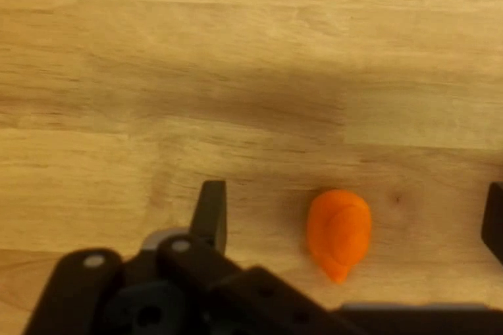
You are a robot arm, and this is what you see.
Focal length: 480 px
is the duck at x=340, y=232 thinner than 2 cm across No.
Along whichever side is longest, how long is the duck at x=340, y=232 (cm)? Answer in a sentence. That's around 5.3 cm.
